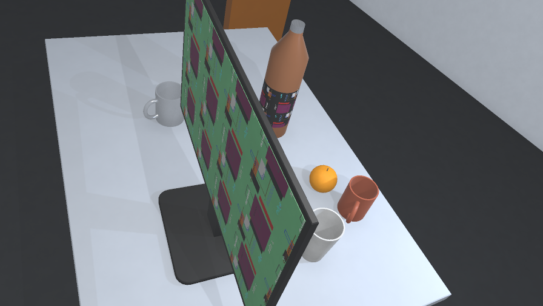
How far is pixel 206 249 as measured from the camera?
804 mm

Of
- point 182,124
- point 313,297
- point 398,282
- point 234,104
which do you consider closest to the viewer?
point 234,104

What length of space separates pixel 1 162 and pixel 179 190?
145.4 cm

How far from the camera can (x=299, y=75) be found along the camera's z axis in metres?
0.927

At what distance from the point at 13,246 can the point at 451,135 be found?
2518 mm

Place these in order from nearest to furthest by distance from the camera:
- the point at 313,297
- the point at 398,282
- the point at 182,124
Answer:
the point at 313,297
the point at 398,282
the point at 182,124

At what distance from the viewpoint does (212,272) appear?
2.545ft

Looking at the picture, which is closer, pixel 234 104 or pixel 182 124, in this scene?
pixel 234 104

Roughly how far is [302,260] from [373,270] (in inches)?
6.09

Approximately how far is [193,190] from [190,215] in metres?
0.065

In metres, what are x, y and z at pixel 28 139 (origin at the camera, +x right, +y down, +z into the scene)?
(-1.198, -0.064, 2.001)

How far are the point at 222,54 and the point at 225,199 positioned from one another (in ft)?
0.765

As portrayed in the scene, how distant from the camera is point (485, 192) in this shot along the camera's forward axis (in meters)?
2.399

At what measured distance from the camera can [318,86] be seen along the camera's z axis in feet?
9.080

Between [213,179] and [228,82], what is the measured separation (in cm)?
21.7

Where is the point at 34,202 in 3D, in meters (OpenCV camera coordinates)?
(-1.043, 0.217, 1.785)

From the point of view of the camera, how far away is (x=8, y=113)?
208.7 cm

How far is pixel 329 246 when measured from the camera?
78.5 cm

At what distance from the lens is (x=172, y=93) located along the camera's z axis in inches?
40.43

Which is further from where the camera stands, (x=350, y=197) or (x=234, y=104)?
(x=350, y=197)

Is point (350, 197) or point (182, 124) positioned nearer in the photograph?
point (350, 197)

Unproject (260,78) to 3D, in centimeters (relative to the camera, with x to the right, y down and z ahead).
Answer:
(-3.4, -22.6, 122.6)

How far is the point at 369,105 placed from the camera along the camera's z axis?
274.0cm
